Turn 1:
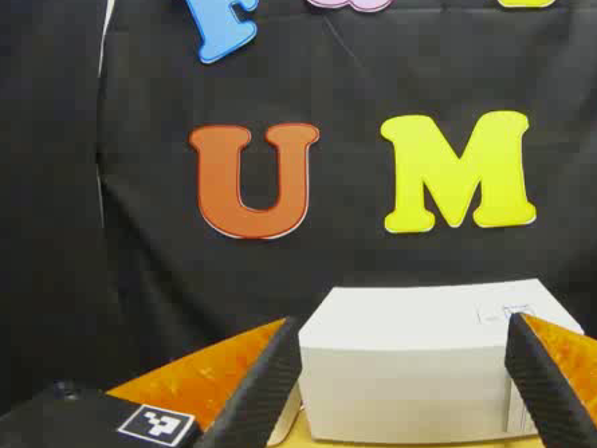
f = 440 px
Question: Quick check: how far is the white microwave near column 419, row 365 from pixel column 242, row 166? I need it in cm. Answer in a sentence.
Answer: The real-world distance between the white microwave near column 419, row 365 and pixel column 242, row 166 is approximately 63.7 cm.

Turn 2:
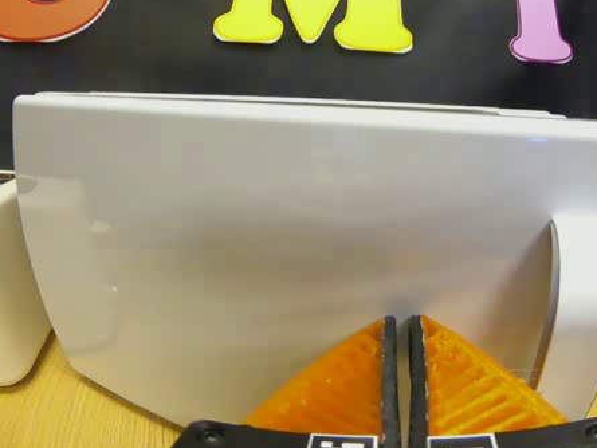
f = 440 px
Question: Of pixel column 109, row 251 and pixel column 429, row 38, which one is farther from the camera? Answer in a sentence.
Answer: Ranking pixel column 429, row 38 and pixel column 109, row 251 by depth, the farther comes out as pixel column 429, row 38.

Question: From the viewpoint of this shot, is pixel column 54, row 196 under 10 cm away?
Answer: No

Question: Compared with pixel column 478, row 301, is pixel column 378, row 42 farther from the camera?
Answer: Yes

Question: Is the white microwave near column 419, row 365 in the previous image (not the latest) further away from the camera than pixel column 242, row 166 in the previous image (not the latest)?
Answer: No

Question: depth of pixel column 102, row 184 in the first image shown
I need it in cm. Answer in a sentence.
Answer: The depth of pixel column 102, row 184 in the first image shown is 100.7 cm.

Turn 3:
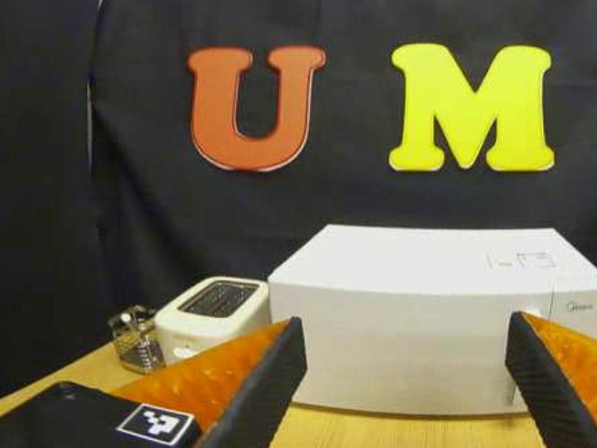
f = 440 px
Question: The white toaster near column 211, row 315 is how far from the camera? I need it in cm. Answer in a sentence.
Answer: Seen from the camera, the white toaster near column 211, row 315 lies at a depth of 55.3 cm.

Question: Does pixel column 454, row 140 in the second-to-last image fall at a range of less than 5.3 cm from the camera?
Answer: No

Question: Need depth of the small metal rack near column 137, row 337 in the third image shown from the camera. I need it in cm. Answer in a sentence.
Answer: The small metal rack near column 137, row 337 in the third image shown is at a depth of 60.5 cm.

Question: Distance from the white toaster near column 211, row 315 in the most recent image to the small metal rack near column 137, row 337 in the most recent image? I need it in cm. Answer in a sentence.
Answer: Measured in 3D, the distance from the small metal rack near column 137, row 337 in the most recent image to the white toaster near column 211, row 315 in the most recent image is 15.5 cm.

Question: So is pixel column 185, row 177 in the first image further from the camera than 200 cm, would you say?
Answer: No

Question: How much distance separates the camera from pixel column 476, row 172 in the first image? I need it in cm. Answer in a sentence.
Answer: The distance from the camera to pixel column 476, row 172 in the first image is 86.8 cm.

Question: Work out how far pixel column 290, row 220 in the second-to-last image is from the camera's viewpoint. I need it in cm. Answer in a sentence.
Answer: In camera coordinates, pixel column 290, row 220 in the second-to-last image has a depth of 15.0 cm.

